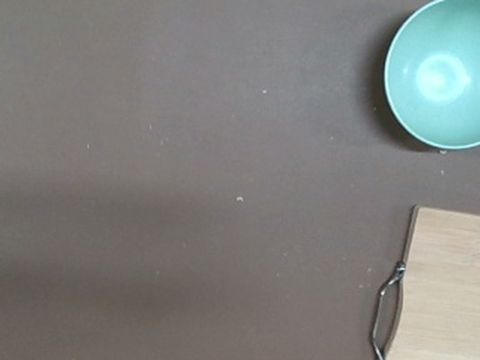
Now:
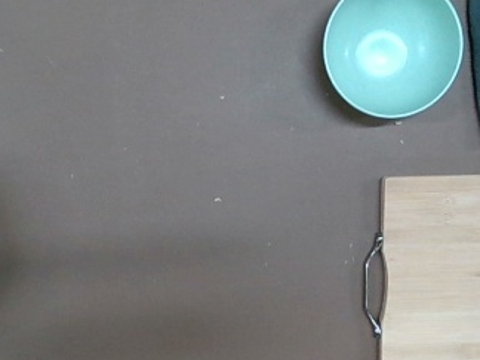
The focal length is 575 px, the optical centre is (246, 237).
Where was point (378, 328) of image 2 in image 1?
[381, 359]
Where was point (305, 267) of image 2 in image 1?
[319, 285]
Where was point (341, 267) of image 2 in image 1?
[355, 291]
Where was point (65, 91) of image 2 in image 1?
[97, 53]
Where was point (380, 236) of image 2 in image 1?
[401, 266]
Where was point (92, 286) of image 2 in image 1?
[90, 267]
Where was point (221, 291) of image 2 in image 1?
[226, 294]
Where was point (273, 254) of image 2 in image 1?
[287, 265]
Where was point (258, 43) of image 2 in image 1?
[314, 41]
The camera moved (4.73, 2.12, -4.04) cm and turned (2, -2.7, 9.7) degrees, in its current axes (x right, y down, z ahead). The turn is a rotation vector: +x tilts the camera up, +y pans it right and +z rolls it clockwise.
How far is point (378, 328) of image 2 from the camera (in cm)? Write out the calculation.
Same point in image 1: (381, 359)
Lens distortion: small
With the camera's turn undone = (381, 359) rotated by (-2, 2.7, -9.7) degrees = (432, 354)
Parallax in x = 432 - 378 = 54 px
Pixels from centre = 432 - 246 = 186 px
Depth = (focal length * move right - pixels from centre * move ahead) / parallax = (575 * 4.73 - 186 * (-4.04)) / 54 = (2719.75 - (-751.44)) / 54 = 3471.19 / 54 = 64.3 cm
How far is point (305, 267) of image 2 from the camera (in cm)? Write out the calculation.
Same point in image 1: (319, 285)
Lens distortion: small
With the camera's turn undone = (319, 285) rotated by (-2, 2.7, -9.7) degrees = (356, 290)
Parallax in x = 356 - 305 = 51 px
Pixels from centre = 356 - 246 = 110 px
Depth = (focal length * move right - pixels from centre * move ahead) / parallax = (575 * 4.73 - 110 * (-4.04)) / 51 = (2719.75 - (-444.4)) / 51 = 3164.15 / 51 = 62.0 cm
